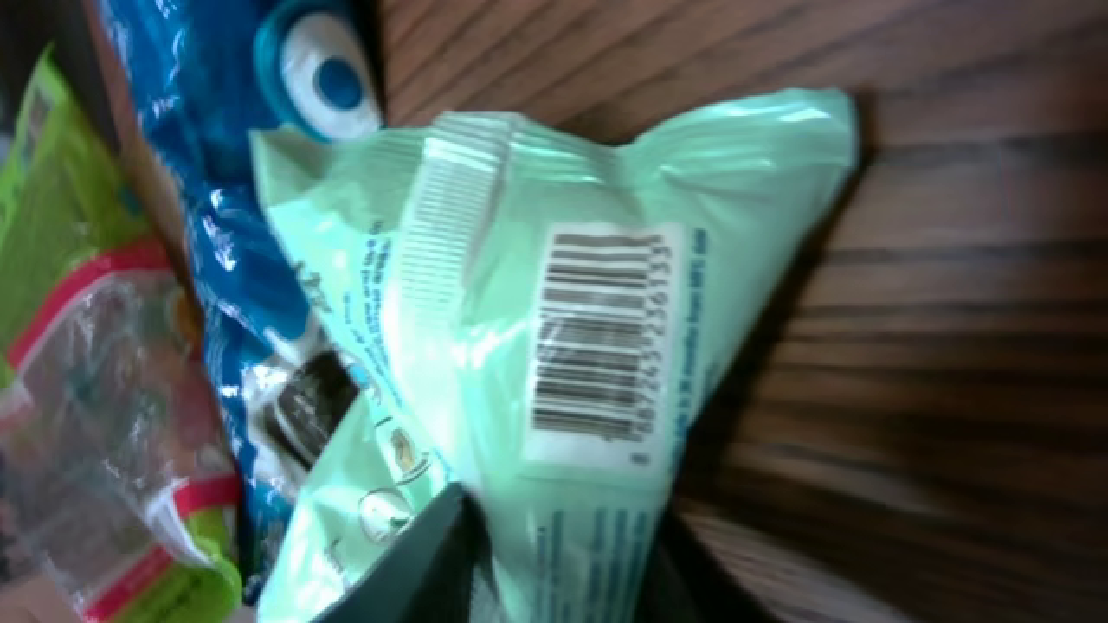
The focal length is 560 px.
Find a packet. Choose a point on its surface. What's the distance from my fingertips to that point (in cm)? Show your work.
Where the fingertips would meet: at (547, 515), depth ≈ 9.5 cm
Packet: at (591, 260), depth ≈ 7.4 cm
Ahead = object depth − fingertip depth = 7.4 − 9.5 = -2.1 cm
Right of the fingertips ≈ 0.6 cm
Down from the fingertips ≈ -4.1 cm
Total distance = √(ahead² + right² + down²) = √((-2.1)² + 0.6² + (-4.1)²) = 4.6 cm
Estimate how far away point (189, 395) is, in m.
0.163
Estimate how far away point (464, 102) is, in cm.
11.8
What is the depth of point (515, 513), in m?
0.077
